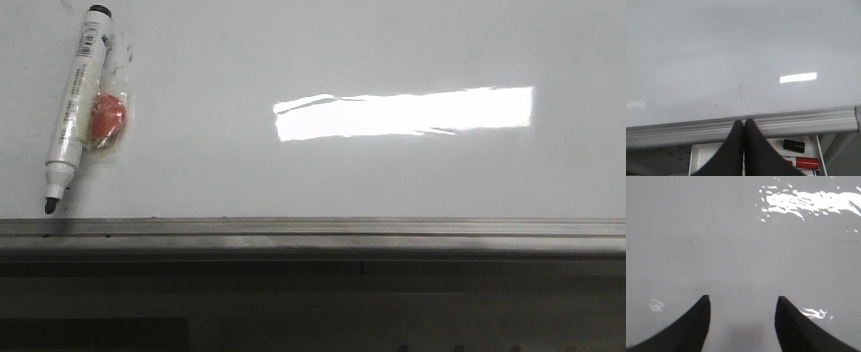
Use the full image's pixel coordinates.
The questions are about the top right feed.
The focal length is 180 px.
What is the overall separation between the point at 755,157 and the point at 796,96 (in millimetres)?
81

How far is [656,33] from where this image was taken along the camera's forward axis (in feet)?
0.495

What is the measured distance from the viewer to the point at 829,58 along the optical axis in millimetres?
137

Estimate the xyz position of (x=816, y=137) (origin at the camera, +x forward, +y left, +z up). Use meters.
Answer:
(0.278, -0.110, -0.082)

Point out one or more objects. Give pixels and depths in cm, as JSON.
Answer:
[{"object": "black cap", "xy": [794, 145], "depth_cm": 28.4}, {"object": "red marker", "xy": [803, 162], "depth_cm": 26.9}, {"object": "tray", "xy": [820, 154], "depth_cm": 26.3}]

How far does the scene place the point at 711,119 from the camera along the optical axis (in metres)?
0.153

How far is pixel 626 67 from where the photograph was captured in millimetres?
157

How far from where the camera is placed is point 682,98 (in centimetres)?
15.7

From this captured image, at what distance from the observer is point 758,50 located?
14.3cm

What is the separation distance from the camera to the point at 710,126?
0.153 m

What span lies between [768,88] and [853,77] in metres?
0.064

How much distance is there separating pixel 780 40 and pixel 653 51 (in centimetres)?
10.6

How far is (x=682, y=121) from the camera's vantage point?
15.8 centimetres

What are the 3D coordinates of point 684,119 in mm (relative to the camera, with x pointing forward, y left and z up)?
(157, 53, -30)

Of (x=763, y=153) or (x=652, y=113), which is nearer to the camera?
(x=763, y=153)

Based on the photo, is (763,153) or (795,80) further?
(795,80)

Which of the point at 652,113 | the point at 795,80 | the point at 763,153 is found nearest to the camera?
the point at 763,153

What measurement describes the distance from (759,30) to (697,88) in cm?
7.0
